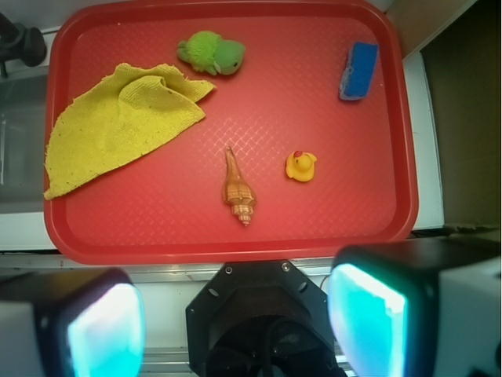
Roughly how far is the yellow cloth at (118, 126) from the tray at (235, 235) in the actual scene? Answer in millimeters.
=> The distance is about 175 mm.
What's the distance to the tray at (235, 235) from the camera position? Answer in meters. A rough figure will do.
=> 0.28 m or so.
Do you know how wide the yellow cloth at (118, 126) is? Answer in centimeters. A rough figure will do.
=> Something like 9 cm.
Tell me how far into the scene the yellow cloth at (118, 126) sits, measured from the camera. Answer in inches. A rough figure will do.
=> It's about 11 in away.
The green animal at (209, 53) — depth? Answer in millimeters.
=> It's roughly 269 mm from the lens.
